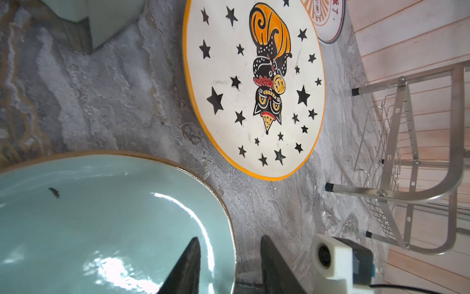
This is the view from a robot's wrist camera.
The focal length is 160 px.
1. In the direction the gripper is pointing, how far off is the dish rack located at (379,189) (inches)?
5.4 inches
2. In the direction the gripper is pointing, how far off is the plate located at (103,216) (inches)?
0.7 inches
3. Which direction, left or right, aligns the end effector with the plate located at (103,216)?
left
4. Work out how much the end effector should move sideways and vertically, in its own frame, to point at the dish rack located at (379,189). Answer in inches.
9.2 inches to the right / 2.9 inches down
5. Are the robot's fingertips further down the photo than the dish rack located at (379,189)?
yes
